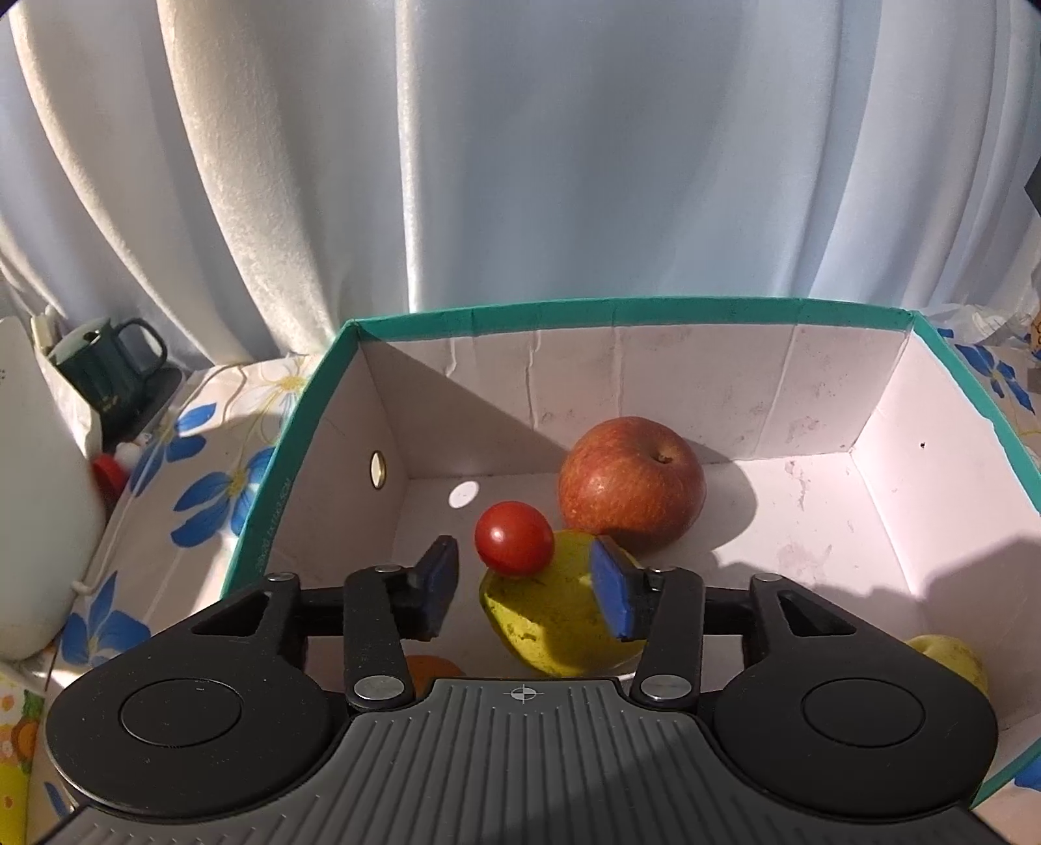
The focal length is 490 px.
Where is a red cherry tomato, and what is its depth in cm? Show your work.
Pixel: (511, 535)
Endpoints: (474, 539), (553, 539)
Apparent size = 553 - 474 = 79 px
True size ≈ 2.5 cm
Depth = focal length * true size / apparent size = 490 * 2.5 / 79 = 15.5 cm
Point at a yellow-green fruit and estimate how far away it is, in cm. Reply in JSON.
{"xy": [547, 617], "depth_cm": 15.1}
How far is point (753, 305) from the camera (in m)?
0.193
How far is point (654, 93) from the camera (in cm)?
24.7
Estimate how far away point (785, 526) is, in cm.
22.9
